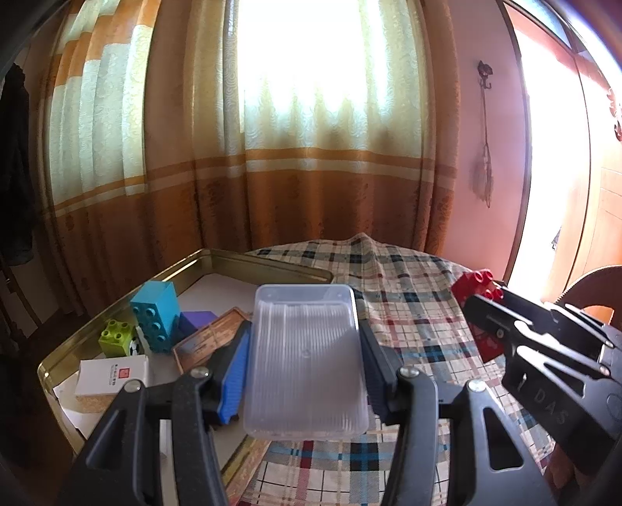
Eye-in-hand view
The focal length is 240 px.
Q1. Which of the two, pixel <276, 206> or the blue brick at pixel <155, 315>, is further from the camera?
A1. Pixel <276, 206>.

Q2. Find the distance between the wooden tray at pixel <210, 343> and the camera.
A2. Around 0.168 m.

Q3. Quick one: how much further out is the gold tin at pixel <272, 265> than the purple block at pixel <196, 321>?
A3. Around 0.097 m.

